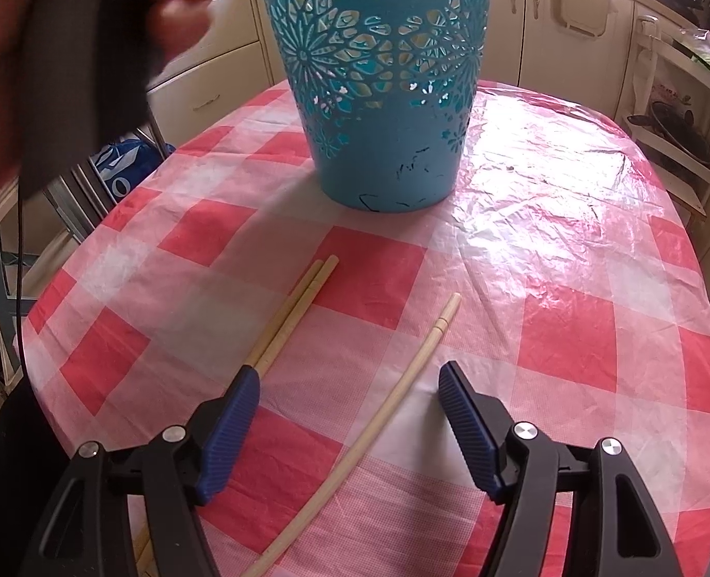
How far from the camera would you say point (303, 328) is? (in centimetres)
roughly 14.4 centimetres
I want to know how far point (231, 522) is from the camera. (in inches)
roughly 3.5 inches
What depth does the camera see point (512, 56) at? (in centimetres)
roughly 75.3 centimetres
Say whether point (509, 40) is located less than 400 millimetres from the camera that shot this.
no
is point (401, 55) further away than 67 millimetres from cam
yes
